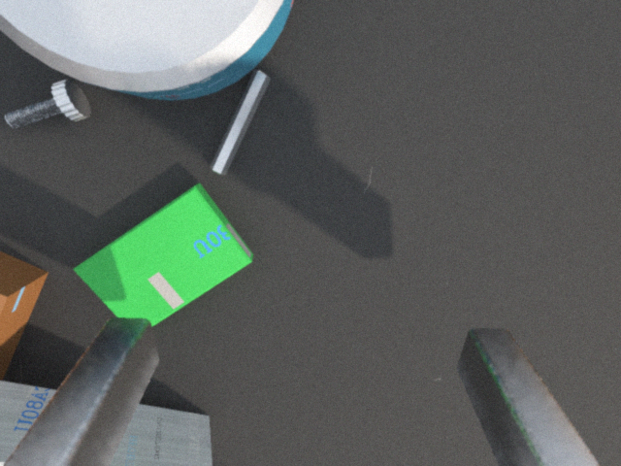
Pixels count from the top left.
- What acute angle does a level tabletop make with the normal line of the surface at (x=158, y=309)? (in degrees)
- 90 degrees.
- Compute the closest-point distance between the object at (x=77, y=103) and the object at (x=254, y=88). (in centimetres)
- 4.1 cm.
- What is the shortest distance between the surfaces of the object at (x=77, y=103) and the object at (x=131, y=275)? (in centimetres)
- 3.6 cm.
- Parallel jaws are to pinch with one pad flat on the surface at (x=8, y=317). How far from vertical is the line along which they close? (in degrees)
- 90 degrees.
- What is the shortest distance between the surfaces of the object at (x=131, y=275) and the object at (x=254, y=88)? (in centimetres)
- 0.7 cm.
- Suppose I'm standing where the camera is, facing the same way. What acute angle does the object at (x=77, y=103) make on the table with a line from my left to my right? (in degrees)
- 18 degrees.
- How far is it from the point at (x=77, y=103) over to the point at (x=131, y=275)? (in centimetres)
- 5.8 cm.
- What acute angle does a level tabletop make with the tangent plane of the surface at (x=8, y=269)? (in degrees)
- 90 degrees.
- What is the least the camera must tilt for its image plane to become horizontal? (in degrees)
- 16 degrees.
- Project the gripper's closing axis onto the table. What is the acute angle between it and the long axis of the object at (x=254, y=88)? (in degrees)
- 64 degrees.
